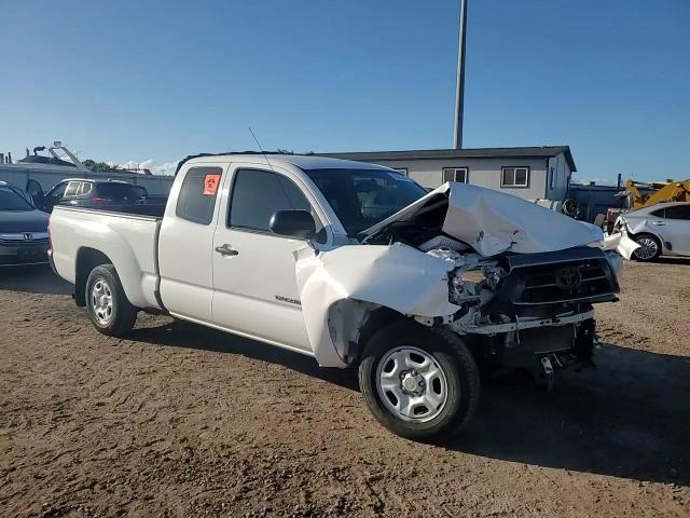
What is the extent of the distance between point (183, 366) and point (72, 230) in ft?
7.90

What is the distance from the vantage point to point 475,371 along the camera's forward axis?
364 centimetres

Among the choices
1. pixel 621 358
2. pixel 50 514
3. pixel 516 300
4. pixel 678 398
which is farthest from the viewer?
pixel 621 358

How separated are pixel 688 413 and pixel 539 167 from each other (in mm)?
23016

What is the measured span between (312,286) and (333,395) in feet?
3.93

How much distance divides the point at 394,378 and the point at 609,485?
141 centimetres

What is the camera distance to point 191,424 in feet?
13.5

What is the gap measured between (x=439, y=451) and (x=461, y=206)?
1.59 metres

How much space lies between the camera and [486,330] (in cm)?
371

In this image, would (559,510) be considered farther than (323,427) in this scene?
No

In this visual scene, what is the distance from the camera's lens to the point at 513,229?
3.86 meters

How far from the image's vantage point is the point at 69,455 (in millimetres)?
3633

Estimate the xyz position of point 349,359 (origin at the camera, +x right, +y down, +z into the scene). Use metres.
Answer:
(0.03, 0.71, 4.08)

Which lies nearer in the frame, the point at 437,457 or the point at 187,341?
the point at 437,457

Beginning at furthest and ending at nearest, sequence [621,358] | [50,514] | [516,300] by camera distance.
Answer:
[621,358]
[516,300]
[50,514]

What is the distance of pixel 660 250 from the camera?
14.3m

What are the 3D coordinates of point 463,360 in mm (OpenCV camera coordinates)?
(735, 634, 3619)

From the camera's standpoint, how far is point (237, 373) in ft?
17.0

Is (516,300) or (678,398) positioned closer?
(516,300)

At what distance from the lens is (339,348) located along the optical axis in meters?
4.06

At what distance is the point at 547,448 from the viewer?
384 cm

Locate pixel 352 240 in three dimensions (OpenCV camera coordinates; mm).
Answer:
(52, -139, 4285)

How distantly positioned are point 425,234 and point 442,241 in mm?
317
